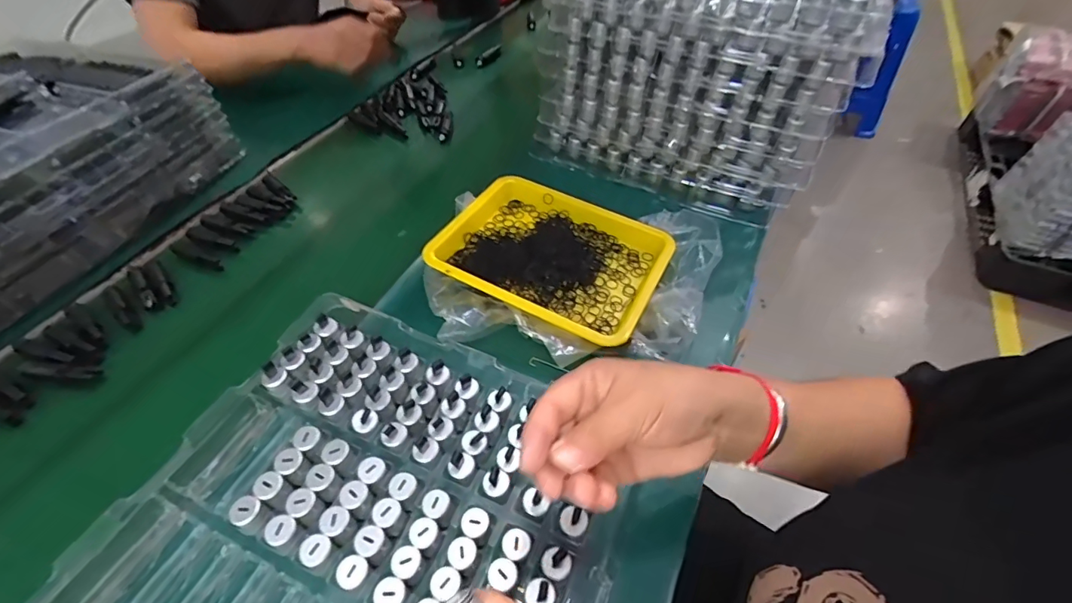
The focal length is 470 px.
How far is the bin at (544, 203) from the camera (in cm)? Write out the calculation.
Edge pixels: (453, 218), (647, 306)
Actual span ≈ 22.3 cm
Apparent span = √((647 − 453)² + (306 − 218)²) = 213 px
Depth = focal length × actual span ÷ apparent span = 470 × 22.3 ÷ 213 = 49.2 cm
